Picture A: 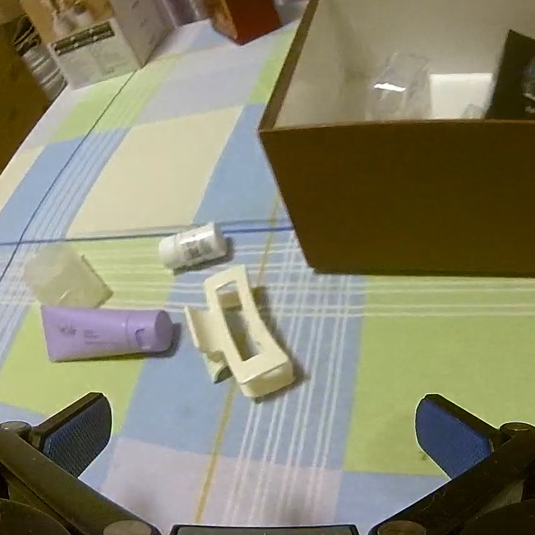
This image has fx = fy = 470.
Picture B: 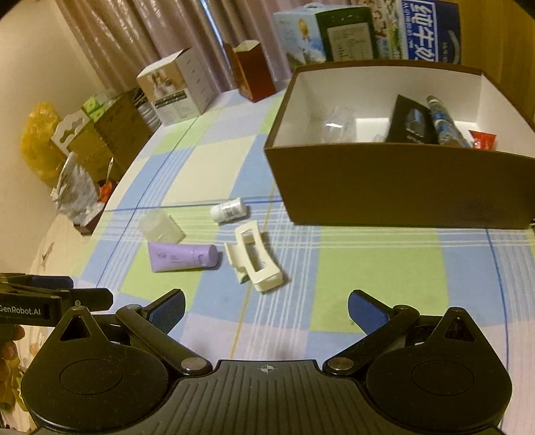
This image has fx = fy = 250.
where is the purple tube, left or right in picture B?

Left.

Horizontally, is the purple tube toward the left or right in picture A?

Left.

